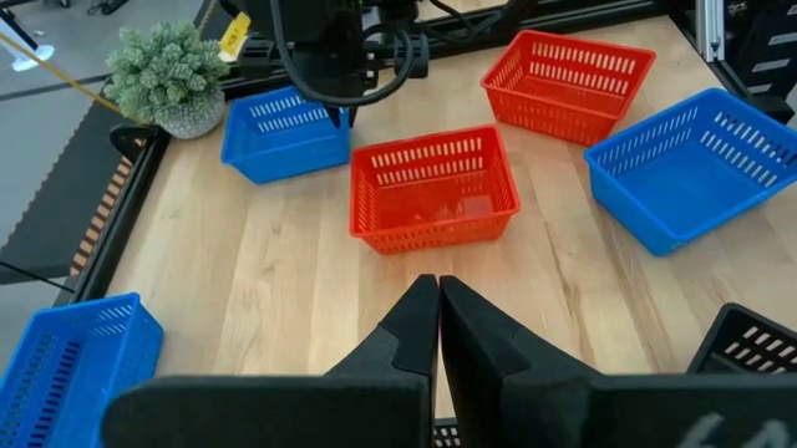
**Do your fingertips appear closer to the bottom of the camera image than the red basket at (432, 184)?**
Yes.

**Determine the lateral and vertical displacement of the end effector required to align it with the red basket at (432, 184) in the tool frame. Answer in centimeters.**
Right by 2.2 cm and down by 5.2 cm.

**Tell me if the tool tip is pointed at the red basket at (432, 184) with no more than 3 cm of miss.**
No.

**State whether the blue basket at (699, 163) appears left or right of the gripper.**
Right.

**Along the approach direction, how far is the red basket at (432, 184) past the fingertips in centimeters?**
33.8 cm.

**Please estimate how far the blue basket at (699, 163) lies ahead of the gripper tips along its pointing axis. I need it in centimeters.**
29.9 cm.

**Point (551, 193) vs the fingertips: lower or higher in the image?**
Higher.

